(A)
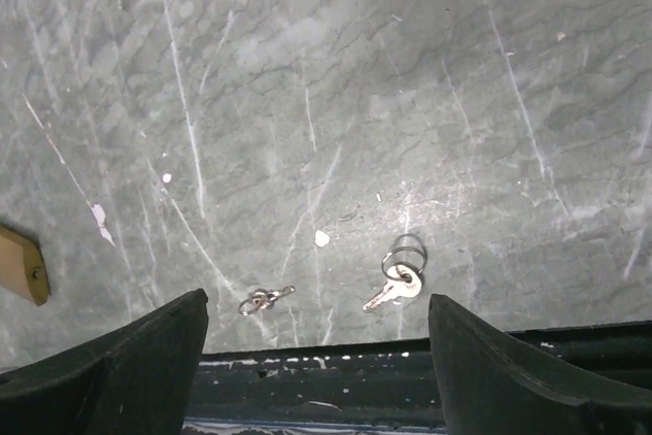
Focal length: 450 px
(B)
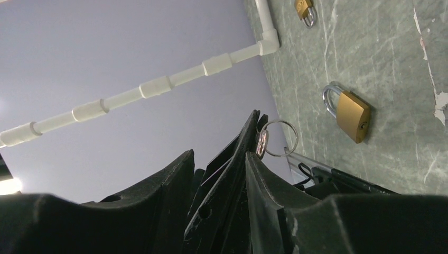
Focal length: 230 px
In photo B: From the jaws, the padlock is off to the right as seen in the photo.
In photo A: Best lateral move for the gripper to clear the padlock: right.
